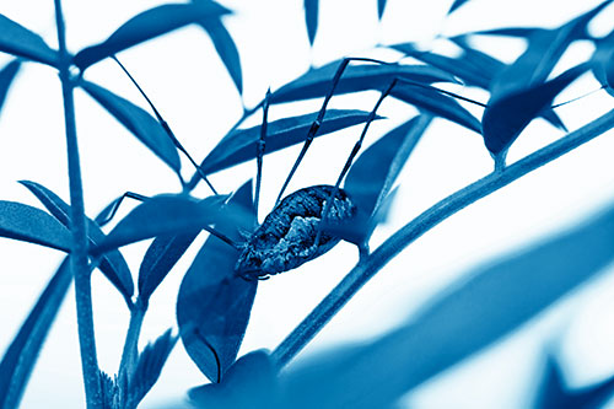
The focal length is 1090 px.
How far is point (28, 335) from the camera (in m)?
0.076
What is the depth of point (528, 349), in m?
0.071
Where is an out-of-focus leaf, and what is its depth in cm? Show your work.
Pixel: (216, 300)
Opposite edges: (204, 373), (246, 184)
Apparent span = √((246 - 204)² + (373 - 184)²) = 194 px
Actual span ≈ 1.2 cm
Depth = focal length × actual span / apparent span = 1090 × 1.2 / 194 = 6.7 cm
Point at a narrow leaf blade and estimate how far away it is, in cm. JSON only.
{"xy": [136, 123], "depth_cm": 7.3}
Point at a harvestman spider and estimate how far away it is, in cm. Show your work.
Pixel: (296, 209)
Opposite edges: (101, 224), (454, 95)
Apparent span = √((454 - 101)² + (224 - 95)²) = 376 px
Actual span ≈ 2.3 cm
Depth = focal length × actual span / apparent span = 1090 × 2.3 / 376 = 6.7 cm
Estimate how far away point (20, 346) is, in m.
0.076
